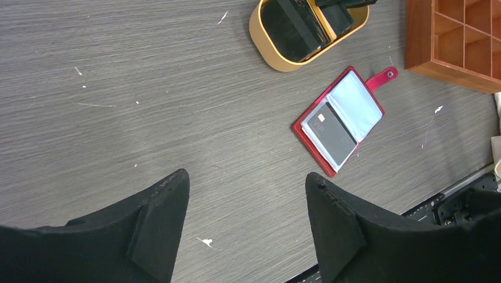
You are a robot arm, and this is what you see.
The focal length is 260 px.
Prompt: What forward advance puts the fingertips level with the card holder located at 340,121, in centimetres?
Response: 19.4 centimetres

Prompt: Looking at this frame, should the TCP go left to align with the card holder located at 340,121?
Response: no

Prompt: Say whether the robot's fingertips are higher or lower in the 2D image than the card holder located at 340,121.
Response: lower

